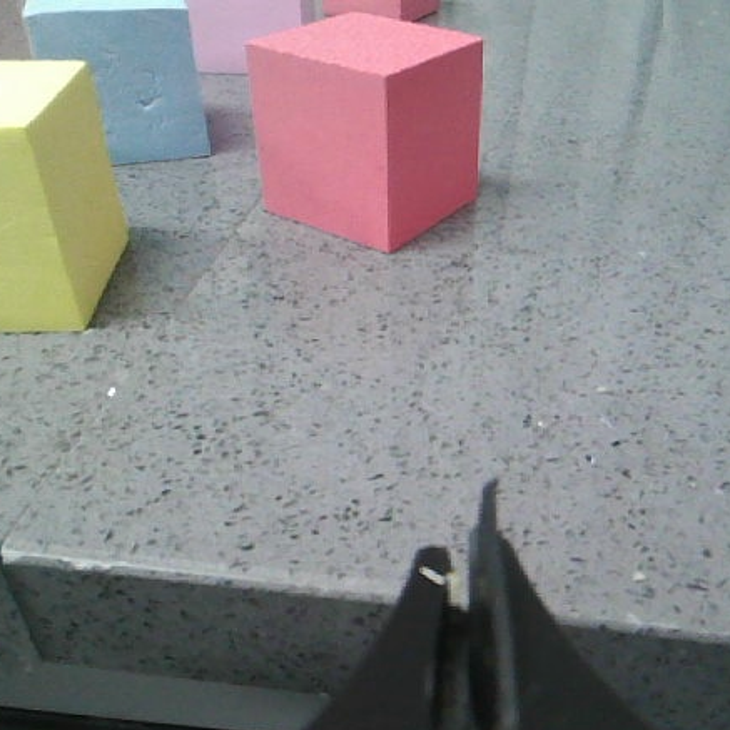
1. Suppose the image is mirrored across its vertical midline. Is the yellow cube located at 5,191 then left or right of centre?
right
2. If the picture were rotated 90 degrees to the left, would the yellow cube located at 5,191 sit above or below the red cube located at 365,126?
below
